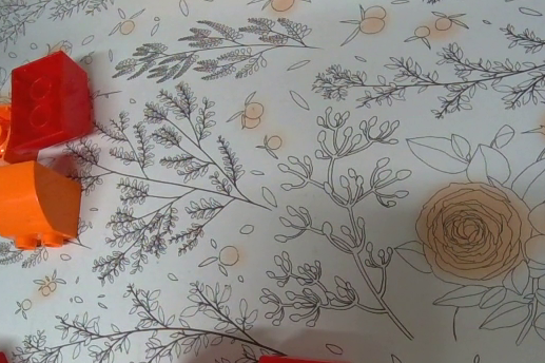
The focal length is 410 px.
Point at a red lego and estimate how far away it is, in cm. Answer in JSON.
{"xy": [50, 89], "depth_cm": 20.2}
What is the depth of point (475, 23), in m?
0.173
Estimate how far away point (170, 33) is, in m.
0.219
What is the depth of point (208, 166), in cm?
19.3
